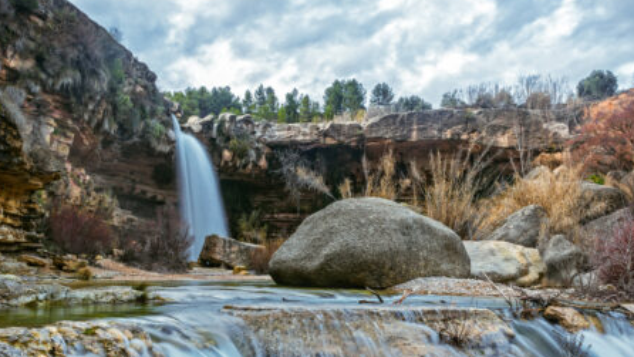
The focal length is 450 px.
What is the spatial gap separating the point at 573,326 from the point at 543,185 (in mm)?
6293

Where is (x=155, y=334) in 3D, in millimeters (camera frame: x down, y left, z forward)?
(845, 870, 2378)

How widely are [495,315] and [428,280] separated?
2179 millimetres

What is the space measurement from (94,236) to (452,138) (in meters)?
12.1

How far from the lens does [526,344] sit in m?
3.00

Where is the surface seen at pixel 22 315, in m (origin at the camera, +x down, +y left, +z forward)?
(0.91, 1.96, 2.94)

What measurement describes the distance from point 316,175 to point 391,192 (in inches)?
348

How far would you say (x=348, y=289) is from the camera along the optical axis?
531 centimetres

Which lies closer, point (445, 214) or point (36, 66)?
point (445, 214)

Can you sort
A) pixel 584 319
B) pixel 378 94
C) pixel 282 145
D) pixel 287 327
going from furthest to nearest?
pixel 378 94 → pixel 282 145 → pixel 584 319 → pixel 287 327

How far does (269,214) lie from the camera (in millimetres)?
19172

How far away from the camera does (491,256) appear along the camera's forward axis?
22.3 ft

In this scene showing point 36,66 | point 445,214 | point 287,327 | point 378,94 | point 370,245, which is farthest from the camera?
point 378,94

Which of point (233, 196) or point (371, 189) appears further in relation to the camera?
point (233, 196)

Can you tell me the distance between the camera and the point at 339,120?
18.2 meters

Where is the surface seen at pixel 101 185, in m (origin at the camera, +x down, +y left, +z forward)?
(0.25, 7.27, 15.10)

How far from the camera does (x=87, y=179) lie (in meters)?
13.6

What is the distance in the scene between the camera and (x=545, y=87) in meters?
31.4

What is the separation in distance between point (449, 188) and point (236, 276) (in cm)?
468

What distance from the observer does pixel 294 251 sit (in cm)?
579

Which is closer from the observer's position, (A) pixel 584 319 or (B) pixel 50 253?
(A) pixel 584 319

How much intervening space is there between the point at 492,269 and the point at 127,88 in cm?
1294

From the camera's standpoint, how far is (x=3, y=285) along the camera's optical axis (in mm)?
3686
